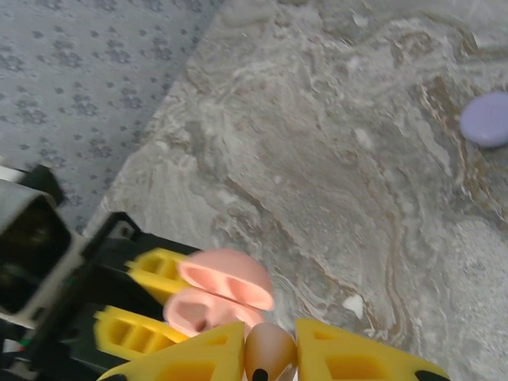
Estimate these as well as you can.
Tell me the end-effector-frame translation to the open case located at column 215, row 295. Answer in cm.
2.4 to the left, 3.1 down, 5.5 forward

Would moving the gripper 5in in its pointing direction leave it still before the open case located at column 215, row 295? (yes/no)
no

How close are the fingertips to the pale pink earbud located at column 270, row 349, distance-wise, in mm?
10

